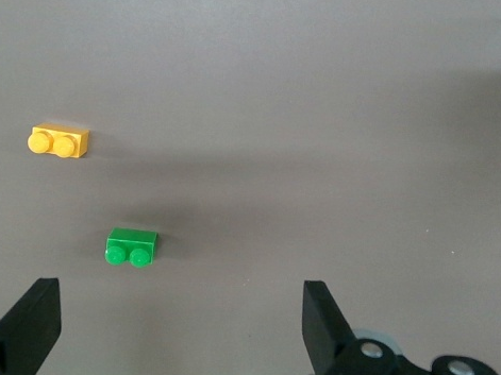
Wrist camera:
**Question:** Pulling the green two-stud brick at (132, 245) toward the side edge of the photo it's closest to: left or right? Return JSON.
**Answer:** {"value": "left"}

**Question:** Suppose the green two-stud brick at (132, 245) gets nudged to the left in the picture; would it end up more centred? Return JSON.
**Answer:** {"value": "no"}

